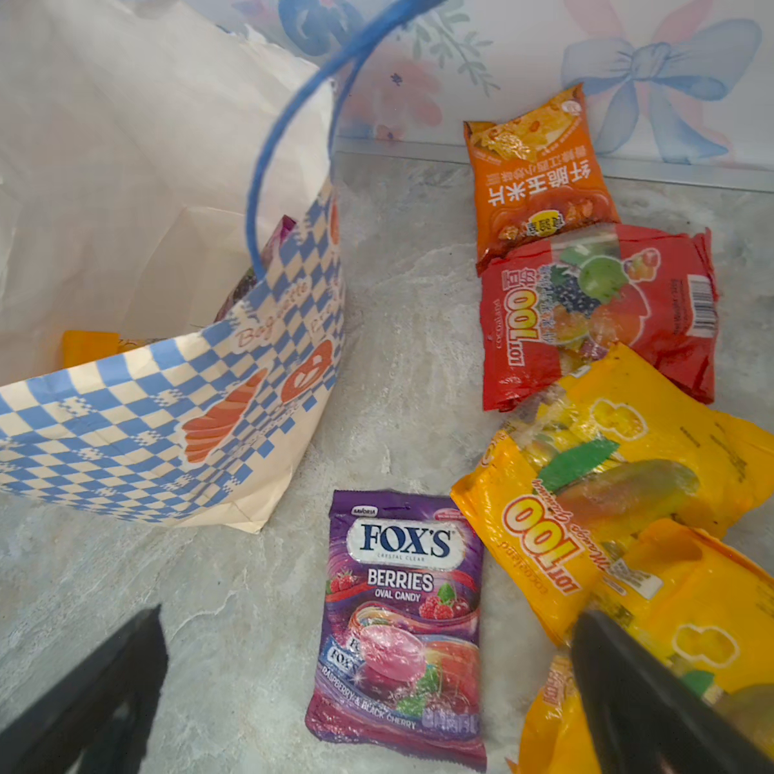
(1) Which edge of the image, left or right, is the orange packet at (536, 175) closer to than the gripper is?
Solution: Right.
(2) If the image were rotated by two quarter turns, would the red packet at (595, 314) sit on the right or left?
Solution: Left.
